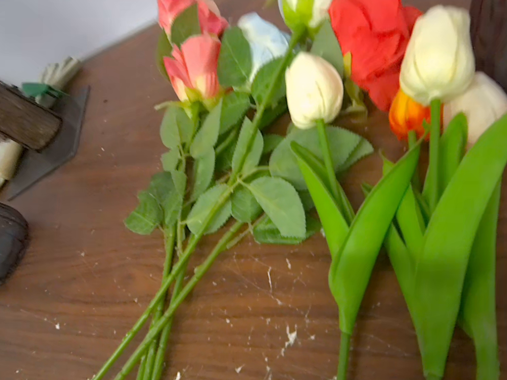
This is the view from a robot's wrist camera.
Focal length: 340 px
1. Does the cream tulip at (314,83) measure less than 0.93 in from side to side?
No
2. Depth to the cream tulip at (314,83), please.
8.6 in
